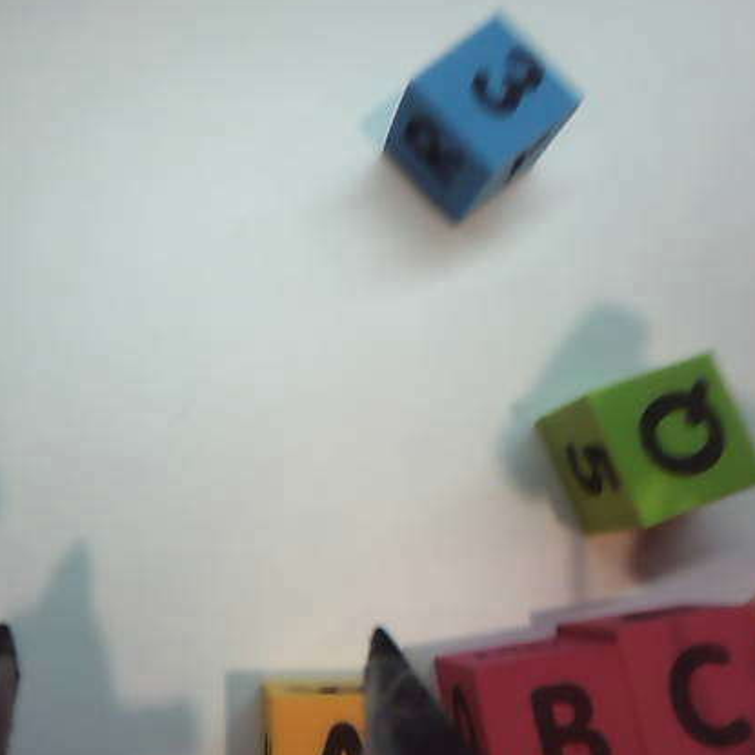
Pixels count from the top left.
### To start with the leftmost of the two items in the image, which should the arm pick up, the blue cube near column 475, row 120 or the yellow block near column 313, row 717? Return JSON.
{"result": "the yellow block"}

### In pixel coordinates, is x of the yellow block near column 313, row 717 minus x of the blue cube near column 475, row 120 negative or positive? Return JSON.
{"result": "negative"}

